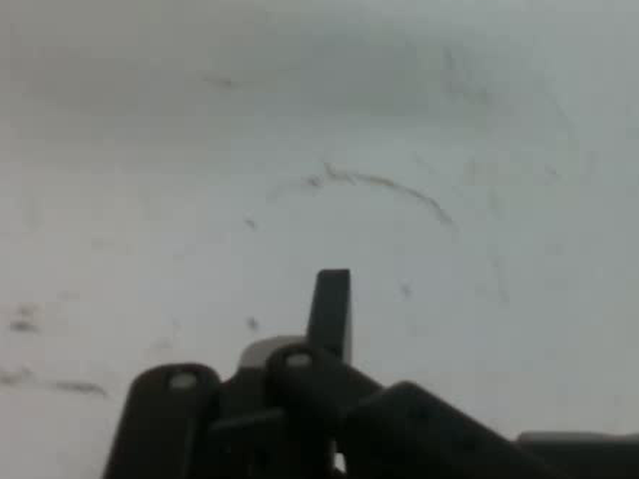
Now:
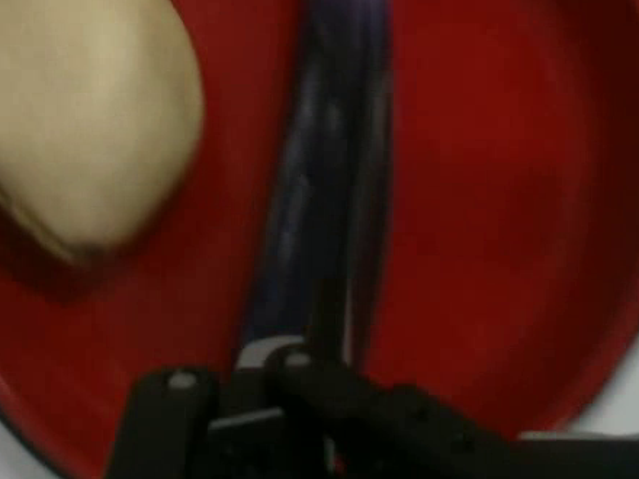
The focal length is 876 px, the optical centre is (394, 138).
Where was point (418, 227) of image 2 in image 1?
out of view
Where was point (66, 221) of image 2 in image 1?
out of view
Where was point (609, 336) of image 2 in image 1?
out of view
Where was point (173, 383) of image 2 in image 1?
on the gripper
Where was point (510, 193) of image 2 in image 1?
out of view
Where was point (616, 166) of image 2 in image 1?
out of view
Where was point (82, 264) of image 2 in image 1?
out of view
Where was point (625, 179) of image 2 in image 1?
out of view
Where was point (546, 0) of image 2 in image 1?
out of view
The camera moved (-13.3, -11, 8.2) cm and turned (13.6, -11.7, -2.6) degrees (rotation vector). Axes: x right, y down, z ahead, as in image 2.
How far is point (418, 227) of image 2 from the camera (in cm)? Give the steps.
In image 1: out of view, so can't triangulate
Depth by eye ≈ 29.3 cm
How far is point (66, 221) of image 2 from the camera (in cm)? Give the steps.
In image 1: out of view, so can't triangulate
Depth by eye ≈ 26.8 cm
